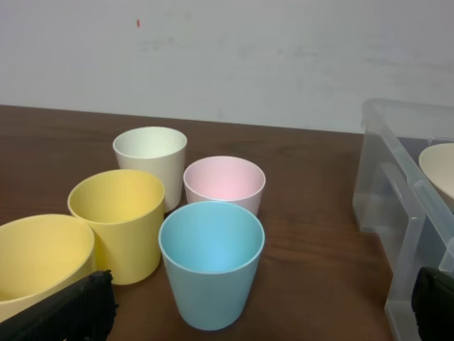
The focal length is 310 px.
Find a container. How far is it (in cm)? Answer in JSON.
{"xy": [400, 117], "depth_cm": 36.8}
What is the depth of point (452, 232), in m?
0.19
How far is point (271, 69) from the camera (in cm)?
55.7
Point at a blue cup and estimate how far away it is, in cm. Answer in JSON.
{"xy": [211, 233], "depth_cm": 27.3}
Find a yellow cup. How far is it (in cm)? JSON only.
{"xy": [115, 201], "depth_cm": 29.6}
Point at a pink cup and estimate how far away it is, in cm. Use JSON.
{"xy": [222, 178], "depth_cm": 33.5}
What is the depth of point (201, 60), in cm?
55.3
